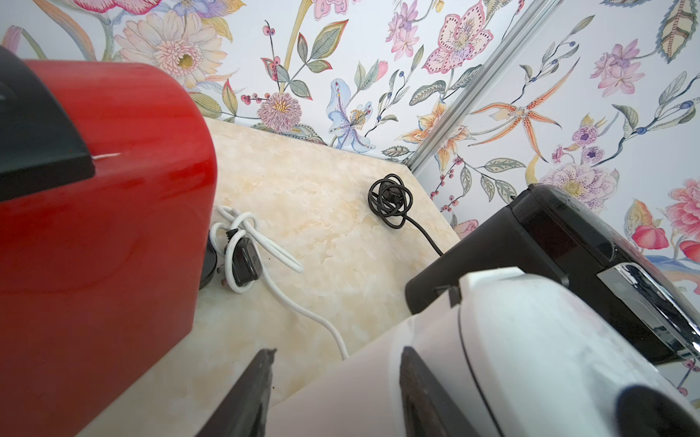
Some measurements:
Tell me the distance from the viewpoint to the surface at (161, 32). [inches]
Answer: 14.1
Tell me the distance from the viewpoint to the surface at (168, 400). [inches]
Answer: 7.8
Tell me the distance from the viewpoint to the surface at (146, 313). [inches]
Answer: 6.2
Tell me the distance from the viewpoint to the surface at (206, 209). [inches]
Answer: 5.8
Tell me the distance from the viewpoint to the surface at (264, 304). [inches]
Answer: 11.3
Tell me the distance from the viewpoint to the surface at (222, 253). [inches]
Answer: 11.0
